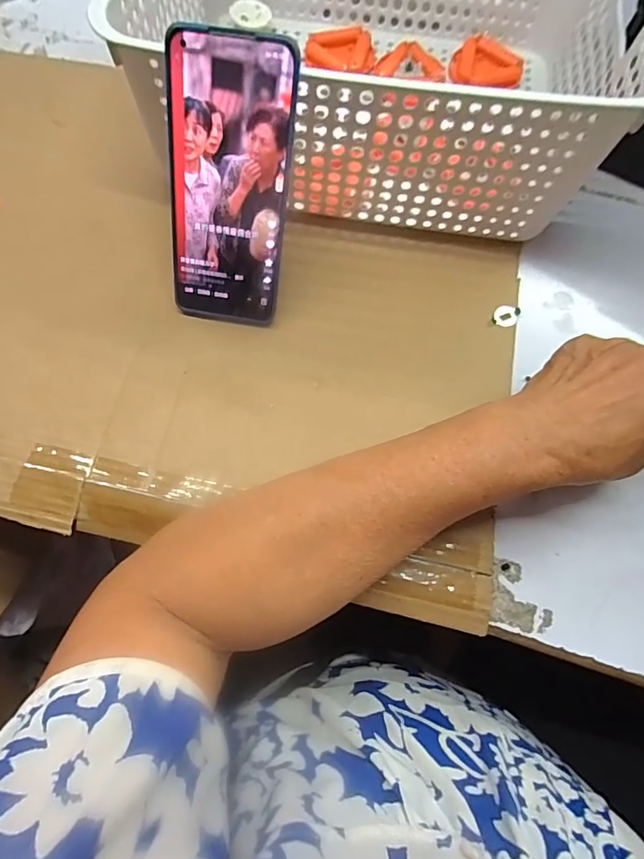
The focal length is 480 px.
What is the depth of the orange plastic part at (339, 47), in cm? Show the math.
Edges: (305, 45), (374, 51)
True size across the view: about 6.4 cm
Size in pixels = sqrt((374 - 305)^2 + (51 - 45)^2) = 69 px
Depth = focal length * true size / size in pixels = 480 * 6.4 / 69 = 44.5 cm
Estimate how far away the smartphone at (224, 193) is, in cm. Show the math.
Edges: (234, 28), (205, 316)
True size across the view: about 18.8 cm
Size in pixels = sqrt((234 - 205)^2 + (316 - 28)^2) = 289 px
Depth = focal length * true size / size in pixels = 480 * 18.8 / 289 = 31.2 cm
